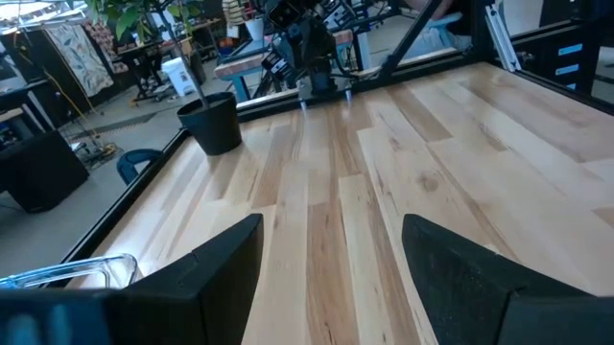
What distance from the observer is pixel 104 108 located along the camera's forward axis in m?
4.05

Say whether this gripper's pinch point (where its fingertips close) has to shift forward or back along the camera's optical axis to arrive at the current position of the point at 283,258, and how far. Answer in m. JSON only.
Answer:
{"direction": "forward", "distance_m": 0.229}

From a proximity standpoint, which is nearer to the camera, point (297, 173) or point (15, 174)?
point (297, 173)

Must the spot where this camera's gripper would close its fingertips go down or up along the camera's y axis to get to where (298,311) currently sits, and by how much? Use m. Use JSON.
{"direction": "down", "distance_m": 0.103}

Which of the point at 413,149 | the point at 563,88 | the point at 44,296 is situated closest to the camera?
the point at 44,296

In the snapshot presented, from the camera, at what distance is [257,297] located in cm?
30.2

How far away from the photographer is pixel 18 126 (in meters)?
2.82

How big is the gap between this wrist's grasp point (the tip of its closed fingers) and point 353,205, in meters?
0.28

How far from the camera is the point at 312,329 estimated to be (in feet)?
0.85

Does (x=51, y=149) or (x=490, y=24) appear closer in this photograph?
(x=490, y=24)

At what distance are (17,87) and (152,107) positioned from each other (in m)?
1.39

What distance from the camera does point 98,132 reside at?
12.445 ft

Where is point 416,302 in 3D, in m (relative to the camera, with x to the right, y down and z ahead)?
(0.088, 0.104, 0.253)

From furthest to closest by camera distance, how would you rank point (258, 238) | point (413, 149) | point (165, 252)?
point (413, 149) > point (165, 252) > point (258, 238)

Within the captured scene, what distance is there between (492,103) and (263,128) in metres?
0.45

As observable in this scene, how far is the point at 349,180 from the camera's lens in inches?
16.95

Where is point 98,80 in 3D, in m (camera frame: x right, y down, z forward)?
(-2.481, -1.108, 3.621)

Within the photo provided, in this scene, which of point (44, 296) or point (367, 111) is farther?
point (367, 111)

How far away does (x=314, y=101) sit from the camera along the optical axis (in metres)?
0.74

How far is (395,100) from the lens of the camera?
25.16 inches

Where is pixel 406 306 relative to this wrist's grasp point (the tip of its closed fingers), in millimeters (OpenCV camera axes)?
(69, 88, 143)

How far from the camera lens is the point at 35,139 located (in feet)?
8.78

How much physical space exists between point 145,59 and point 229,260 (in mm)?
4789

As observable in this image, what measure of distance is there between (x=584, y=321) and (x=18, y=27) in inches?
169.95

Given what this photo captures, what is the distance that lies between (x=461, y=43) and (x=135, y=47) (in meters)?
4.34

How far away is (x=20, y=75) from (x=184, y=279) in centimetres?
417.7

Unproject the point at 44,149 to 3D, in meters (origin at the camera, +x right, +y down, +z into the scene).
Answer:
(-2.336, -0.229, 2.713)
